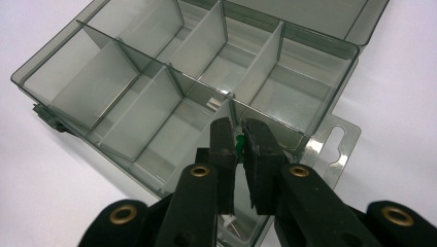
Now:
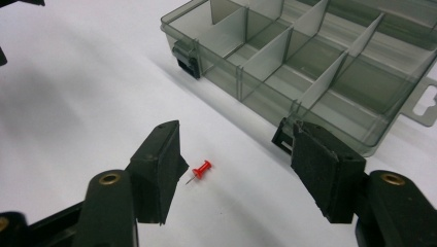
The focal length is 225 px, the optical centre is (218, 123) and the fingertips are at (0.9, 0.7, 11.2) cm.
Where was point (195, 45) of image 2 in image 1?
[52, 111]
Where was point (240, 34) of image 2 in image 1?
[129, 67]
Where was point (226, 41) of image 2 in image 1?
[106, 86]
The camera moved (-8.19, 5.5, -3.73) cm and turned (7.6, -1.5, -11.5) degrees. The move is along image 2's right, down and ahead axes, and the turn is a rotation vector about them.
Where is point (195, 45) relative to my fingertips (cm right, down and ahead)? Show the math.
Match in image 1: (52, 111)
Lens distortion: small
With the camera's turn undone = (52, 111) rotated by (-7.6, 1.5, 11.5) degrees = (65, 109)
Parallax in x = 65 - 195 = -130 px
Pixels from centre = 65 - 218 = -153 px
Depth = (focal length * move right - pixels from centre * move ahead) / parallax = (225 * (-8.19) - (-153) * (-3.73)) / (-130) = (-1842.75 - 570.69) / (-130) = -2413.44 / (-130) = 18.6 cm
Right of the camera = (x - centre x) * depth / focal length = (195 - 218) * 18.6 / 225 = -1.9 cm
Down from the camera = (y - centre y) * depth / focal length = (45 - 123) * 18.6 / 225 = -6.4 cm
From the fingertips = (right, down, depth) - fingertips = (-1.9, -6.4, 18.6) - (0.9, 0.7, 11.2) = (-2.8, -7.1, 7.4) cm
Would the fingertips close on that exact spot? no
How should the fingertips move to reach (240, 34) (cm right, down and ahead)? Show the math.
Match in image 1: (129, 67)
Lens distortion: small
With the camera's turn undone = (129, 67) rotated by (-7.6, 1.5, 11.5) degrees = (148, 83)
Parallax in x = 148 - 240 = -92 px
Pixels from centre = 148 - 218 = -70 px
Depth = (focal length * move right - pixels from centre * move ahead) / parallax = (225 * (-8.19) - (-70) * (-3.73)) / (-92) = (-1842.75 - 261.1) / (-92) = -2103.85 / (-92) = 22.9 cm
Right of the camera = (x - centre x) * depth / focal length = (240 - 218) * 22.9 / 225 = 2.2 cm
Down from the camera = (y - centre y) * depth / focal length = (34 - 123) * 22.9 / 225 = -9.1 cm
From the fingertips = (right, down, depth) - fingertips = (2.2, -9.1, 22.9) - (0.9, 0.7, 11.2) = (1.3, -9.8, 11.7) cm
Would the fingertips close on that exact spot? no
